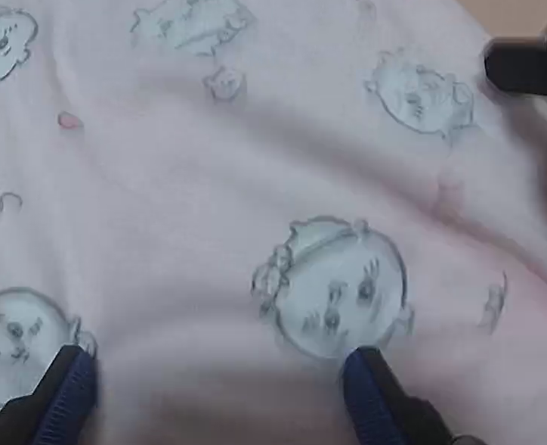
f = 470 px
[request] In this image, which is closer: pixel x=226, y=118 or pixel x=97, y=442? Tell me briefly.
[reply] Pixel x=97, y=442 is nearer.
[request] how far pixel x=97, y=442 from pixel x=39, y=235
Use centimetres. Tell me briefly.
[reply] 6.2 cm or so.
[request] Given 30 cm, is pixel x=39, y=235 nearer the camera than that?
[reply] Yes.
[request] how far is it pixel x=475, y=325 to pixel x=5, y=297
Use centimetres. Tell me briefly.
[reply] I'd say 14.1 cm.
[request] what is distance of pixel x=103, y=362 to the camera
Use centimetres. Tell me briefly.
[reply] Roughly 11.7 cm.
